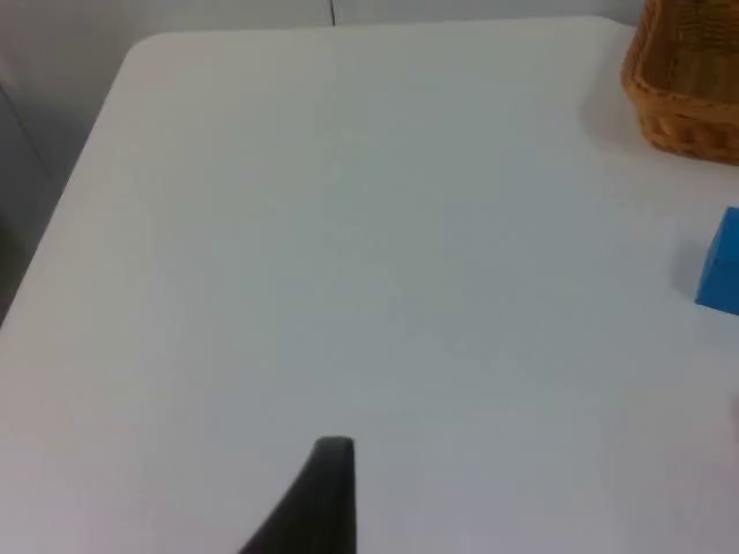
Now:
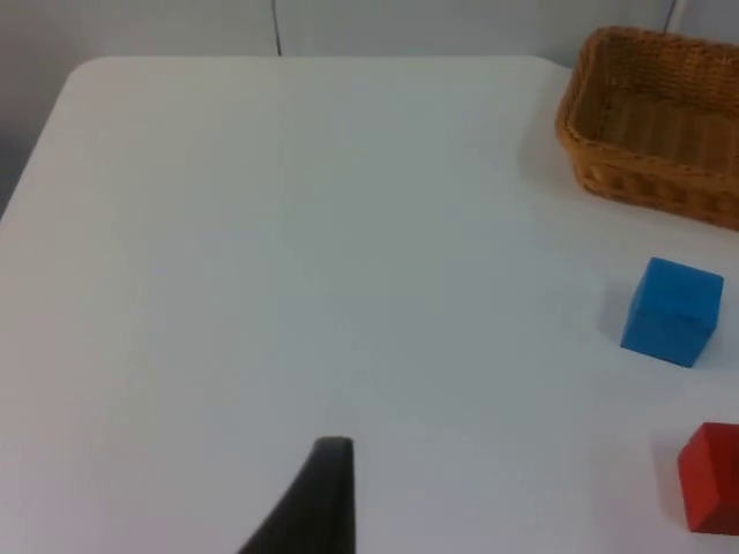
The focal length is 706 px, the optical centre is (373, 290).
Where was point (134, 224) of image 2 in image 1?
[192, 192]
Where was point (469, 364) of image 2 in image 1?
[533, 322]
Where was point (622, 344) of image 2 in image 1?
[698, 300]
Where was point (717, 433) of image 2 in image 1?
out of view
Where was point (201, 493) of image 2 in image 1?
[262, 448]
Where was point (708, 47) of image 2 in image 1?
out of view
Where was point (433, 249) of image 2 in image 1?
[493, 210]
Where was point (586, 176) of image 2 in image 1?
[654, 130]
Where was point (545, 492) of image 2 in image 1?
[617, 449]
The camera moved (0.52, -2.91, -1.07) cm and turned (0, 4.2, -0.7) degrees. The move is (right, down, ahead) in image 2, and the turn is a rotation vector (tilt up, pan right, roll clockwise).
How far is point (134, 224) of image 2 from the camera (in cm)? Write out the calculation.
Same point in image 1: (192, 192)
Lens distortion: small
With the camera's turn undone = (192, 192) rotated by (0, -4.2, 0.7) degrees = (137, 187)
Parallax in y = 187 − 224 = -37 px
Pixels from centre = 187 − 290 = -103 px
Depth = (focal length × move down − pixels from centre × move ahead) ÷ parallax = (706 × (-2.91) − (-103) × (-1.07)) ÷ (-37) = (-2054.46 − 110.21) ÷ (-37) = -2164.67 ÷ (-37) = 58.5 cm
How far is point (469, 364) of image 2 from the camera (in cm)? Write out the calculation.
Same point in image 1: (533, 322)
Lens distortion: small
With the camera's turn undone = (533, 322) rotated by (0, -4.2, 0.7) degrees = (479, 323)
Parallax in y = 323 − 364 = -41 px
Pixels from centre = 323 − 290 = 33 px
Depth = (focal length × move down − pixels from centre × move ahead) ÷ parallax = (706 × (-2.91) − 33 × (-1.07)) ÷ (-41) = (-2054.46 − (-35.31)) ÷ (-41) = -2019.15 ÷ (-41) = 49.2 cm
